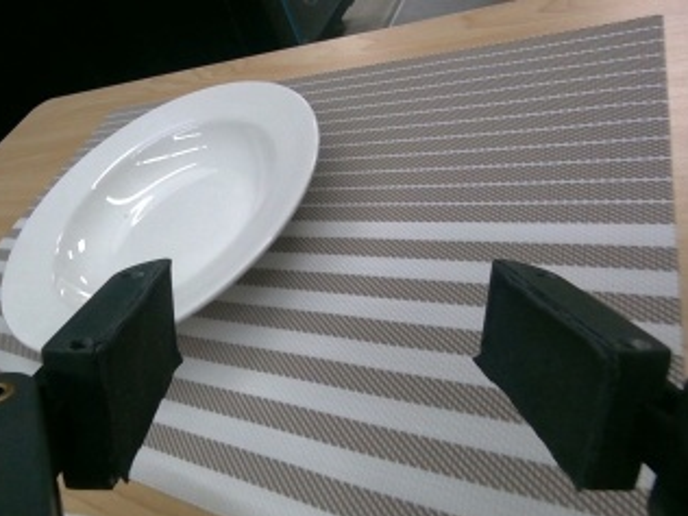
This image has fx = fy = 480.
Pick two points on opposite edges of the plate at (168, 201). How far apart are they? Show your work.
True size ~ 20.4 cm
Edge pixels: (7, 325), (312, 112)
Size in pixels = sqrt((312 - 7)**2 + (325 - 112)**2) = 372 px
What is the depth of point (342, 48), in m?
0.38
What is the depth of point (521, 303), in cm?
8.5
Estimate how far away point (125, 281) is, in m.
0.09
